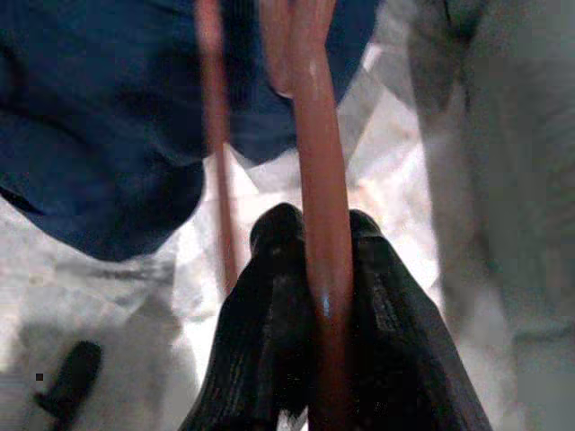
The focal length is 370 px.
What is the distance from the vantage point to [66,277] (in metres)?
0.753

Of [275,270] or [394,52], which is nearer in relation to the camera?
[275,270]

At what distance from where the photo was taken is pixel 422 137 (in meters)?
0.898

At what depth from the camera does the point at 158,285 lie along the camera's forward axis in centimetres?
75.0

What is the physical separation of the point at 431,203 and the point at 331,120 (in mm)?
846

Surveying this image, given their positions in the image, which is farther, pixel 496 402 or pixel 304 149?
pixel 496 402

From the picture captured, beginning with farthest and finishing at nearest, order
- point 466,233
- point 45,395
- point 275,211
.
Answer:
point 466,233
point 45,395
point 275,211

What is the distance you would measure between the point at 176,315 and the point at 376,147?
58.9 centimetres

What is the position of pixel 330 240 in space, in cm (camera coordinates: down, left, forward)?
(0.5, -0.8, 6.5)

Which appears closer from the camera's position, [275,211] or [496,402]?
[275,211]

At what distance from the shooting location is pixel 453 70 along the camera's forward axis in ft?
3.194

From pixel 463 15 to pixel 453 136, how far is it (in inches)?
11.45

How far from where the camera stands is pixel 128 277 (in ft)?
2.477

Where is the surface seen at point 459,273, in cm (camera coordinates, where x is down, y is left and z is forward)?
(13.8, -38.5, 81.7)

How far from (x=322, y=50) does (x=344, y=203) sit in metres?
0.031

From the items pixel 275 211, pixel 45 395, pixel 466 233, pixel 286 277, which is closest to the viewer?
pixel 286 277

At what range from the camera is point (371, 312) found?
59 mm

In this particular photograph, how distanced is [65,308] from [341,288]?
824 mm

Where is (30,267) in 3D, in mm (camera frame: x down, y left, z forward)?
(115, 531, 759)

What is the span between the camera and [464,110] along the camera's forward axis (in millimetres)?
923

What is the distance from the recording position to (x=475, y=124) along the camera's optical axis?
78.6 centimetres

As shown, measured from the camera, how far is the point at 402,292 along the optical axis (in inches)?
2.44
